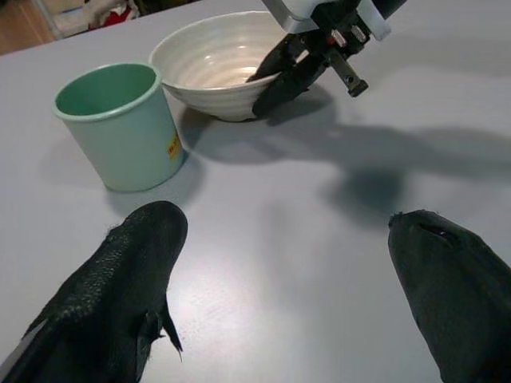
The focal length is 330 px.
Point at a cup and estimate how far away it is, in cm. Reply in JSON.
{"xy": [114, 111], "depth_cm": 22.1}
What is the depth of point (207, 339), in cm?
19.8
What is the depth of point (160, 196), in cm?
27.9
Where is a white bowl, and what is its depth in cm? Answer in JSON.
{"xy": [206, 60], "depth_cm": 37.1}
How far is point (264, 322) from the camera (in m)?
0.201
